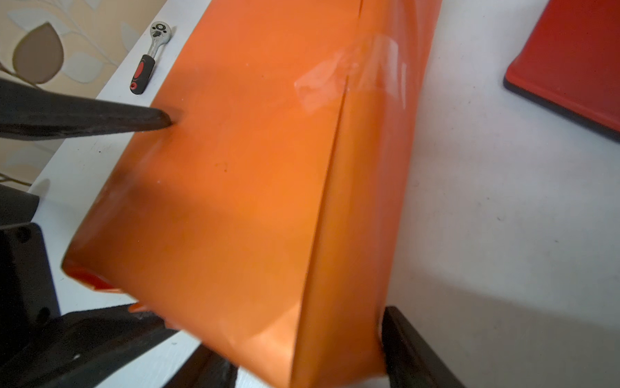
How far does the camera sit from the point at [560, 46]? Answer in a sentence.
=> That's 0.093 metres.
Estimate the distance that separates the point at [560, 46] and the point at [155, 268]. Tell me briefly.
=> Best guess: 0.181 metres.
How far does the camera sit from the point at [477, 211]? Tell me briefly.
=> Roughly 0.110 metres.
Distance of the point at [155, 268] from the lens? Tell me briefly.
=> 0.086 metres.
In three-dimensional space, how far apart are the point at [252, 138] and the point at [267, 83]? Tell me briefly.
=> Roughly 0.025 metres in a straight line.
